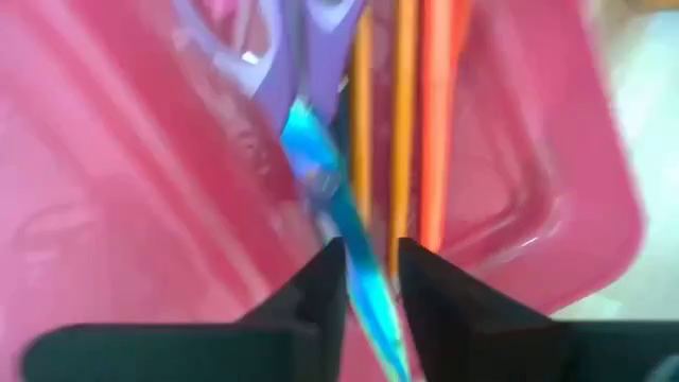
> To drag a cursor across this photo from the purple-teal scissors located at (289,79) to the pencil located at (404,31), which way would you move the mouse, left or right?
Right
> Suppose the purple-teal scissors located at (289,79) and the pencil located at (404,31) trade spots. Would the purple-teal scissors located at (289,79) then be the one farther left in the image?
No
